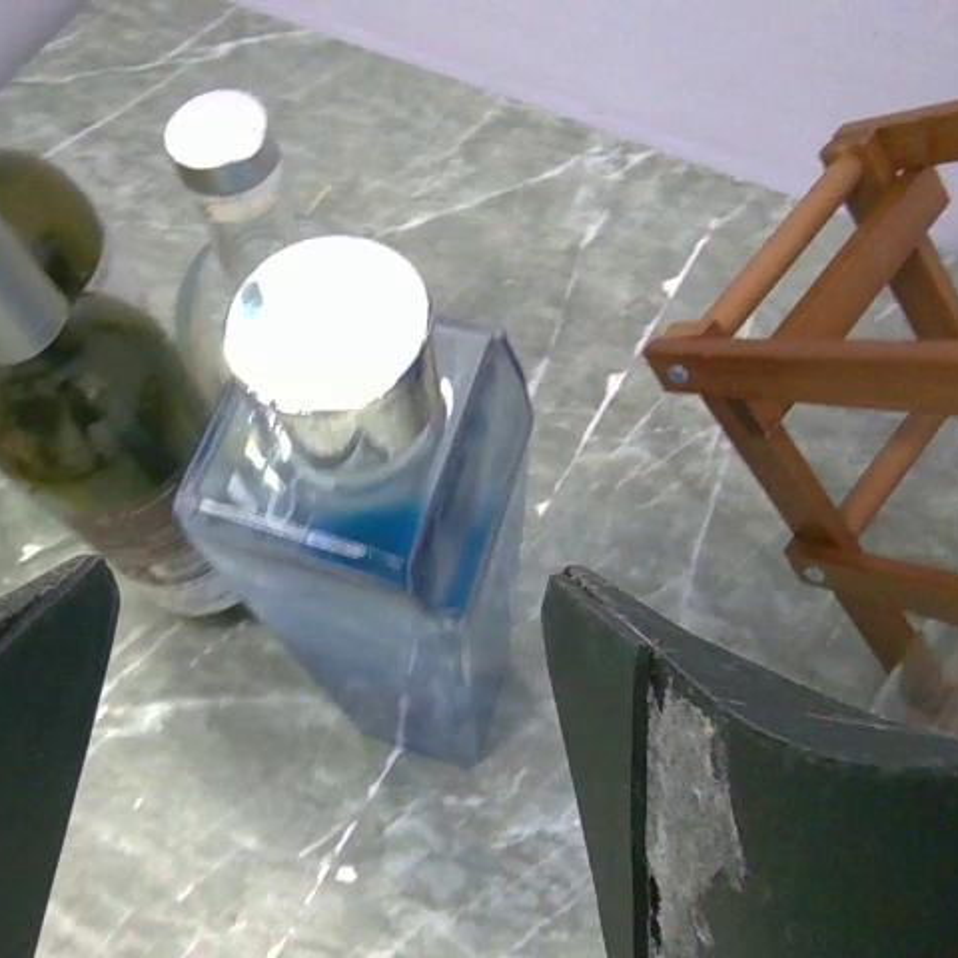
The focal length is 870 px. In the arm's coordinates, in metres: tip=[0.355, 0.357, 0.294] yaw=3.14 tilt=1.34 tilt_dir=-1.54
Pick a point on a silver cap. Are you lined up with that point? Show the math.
Silver cap: at (326, 324)
Going straight down, the gripper lands at: (435, 789)
Error right in the image ~ 0.005 m, after correcting for the viewing angle (in raw pixels, the point is left of the landing spot)
Error up in the image ~ 0.032 m
Image right, in the arm's axes = (cos(yaw), sin(yaw)) = (cos(3.14), sin(3.14)) = (-1.000, 0.002)
Image up, in the arm's axes = (-sin(yaw), cos(yaw)) = (-0.002, -1.000)
Move = error right * image right + error up * image up = 0.005 * (-1.000, 0.002) + 0.032 * (-0.002, -1.000) = (-0.005, -0.032) m
Target = tip + move = (0.355, 0.357) + (-0.005, -0.032) = (0.350, 0.325) m
Length of the move = sqrt((-0.005)**2 + (-0.032)**2) = 0.032 m
Lined up (within 0.02 m)? 0.032 >= 0.02, so no
